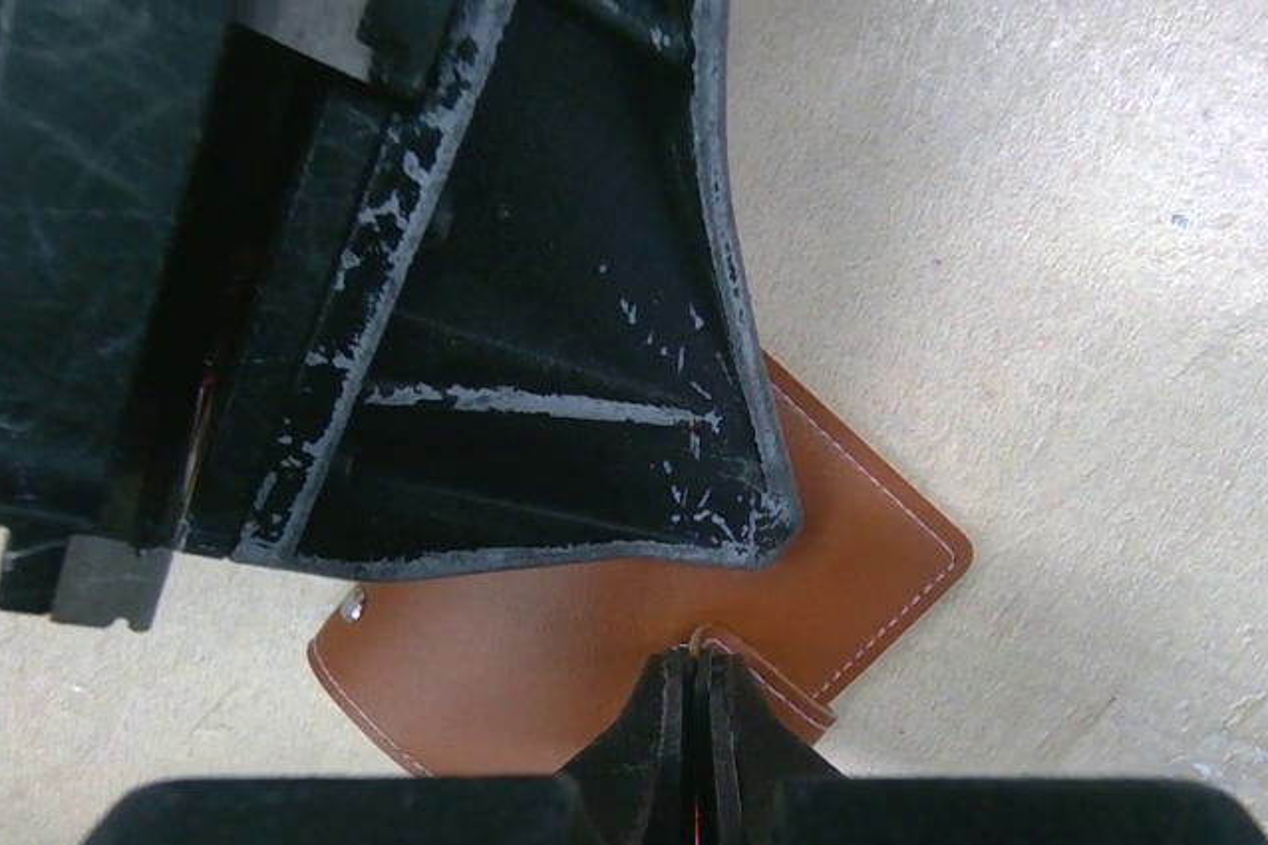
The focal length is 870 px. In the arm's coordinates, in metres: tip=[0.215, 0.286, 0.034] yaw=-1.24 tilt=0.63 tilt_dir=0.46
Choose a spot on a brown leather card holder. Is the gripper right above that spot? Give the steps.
Brown leather card holder: pixel (481, 665)
Where the gripper would land: (713, 600)
Gap right in the image ≈ -0.047 m
Gap up in the image ≈ -0.014 m
Image right, in the arm's axes = (cos(yaw), sin(yaw)) = (cos(-1.24), sin(-1.24)) = (0.325, -0.946)
Image up, in the arm's axes = (-sin(yaw), cos(yaw)) = (0.946, 0.325)
Move = gap right * image right + gap up * image up = -0.047 * (0.325, -0.946) + (-0.014) * (0.946, 0.325) = (-0.029, 0.040) m
New position = tip + move = (0.215, 0.286) + (-0.029, 0.040) = (0.186, 0.326) m
Length of the move = sqrt((-0.029)^2 + 0.040^2) = 0.049 m
Lined up (within 0.02 m)? 0.049 >= 0.02, so no
